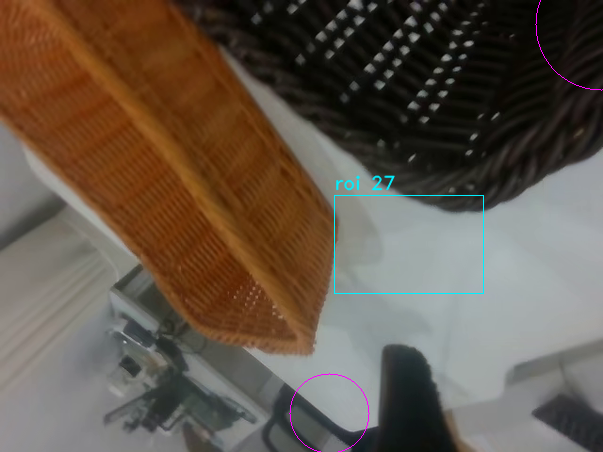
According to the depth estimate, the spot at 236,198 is 31.8 centimetres from the camera.
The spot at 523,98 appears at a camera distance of 15.3 centimetres.
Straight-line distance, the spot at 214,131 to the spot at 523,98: 19.9 centimetres.
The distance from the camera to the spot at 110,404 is 223.6 centimetres.
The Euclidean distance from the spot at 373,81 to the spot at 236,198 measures 14.7 centimetres.
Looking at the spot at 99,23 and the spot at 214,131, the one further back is the spot at 214,131.
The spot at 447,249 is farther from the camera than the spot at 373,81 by 16.1 centimetres.
